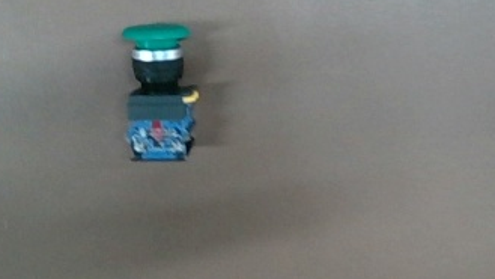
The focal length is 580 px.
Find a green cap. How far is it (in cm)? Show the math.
Pixel: (157, 38)
Opposite edges: (124, 36), (187, 36)
Apparent size = 187 - 124 = 63 px
True size ≈ 3.6 cm
Distance = focal length * true size / apparent size = 580 * 3.6 / 63 = 33.1 cm
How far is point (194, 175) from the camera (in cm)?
37.2
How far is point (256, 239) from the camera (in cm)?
38.0
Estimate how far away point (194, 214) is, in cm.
37.6
